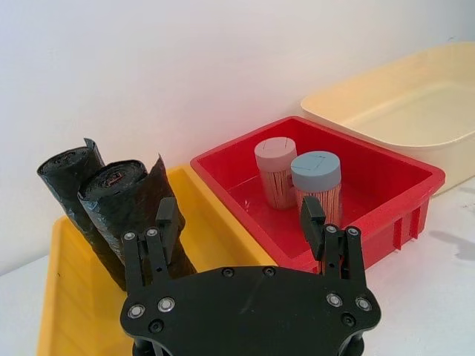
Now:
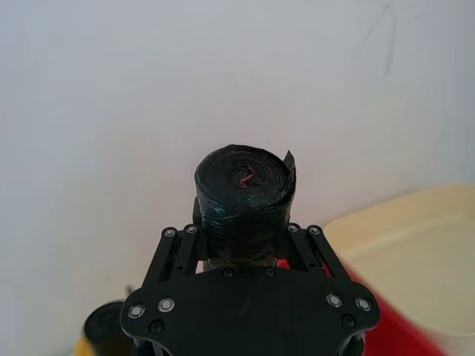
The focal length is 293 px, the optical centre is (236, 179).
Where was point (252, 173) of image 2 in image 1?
moved
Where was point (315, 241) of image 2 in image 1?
on the gripper
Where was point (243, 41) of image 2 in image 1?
out of view
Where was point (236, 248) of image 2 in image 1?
moved
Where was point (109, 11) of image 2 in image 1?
out of view
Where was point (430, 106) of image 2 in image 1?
out of view
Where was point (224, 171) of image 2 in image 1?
moved
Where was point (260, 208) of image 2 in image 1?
moved
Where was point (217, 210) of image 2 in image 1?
moved
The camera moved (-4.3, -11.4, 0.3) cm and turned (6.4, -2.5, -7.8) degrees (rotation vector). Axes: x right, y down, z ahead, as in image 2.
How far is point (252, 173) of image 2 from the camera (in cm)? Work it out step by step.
Same point in image 1: it moved, so can't triangulate
Depth ≈ 14.6 cm
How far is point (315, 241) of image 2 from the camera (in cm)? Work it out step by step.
Same point in image 1: it moves with the camera, so can't triangulate
Depth ≈ 15.3 cm
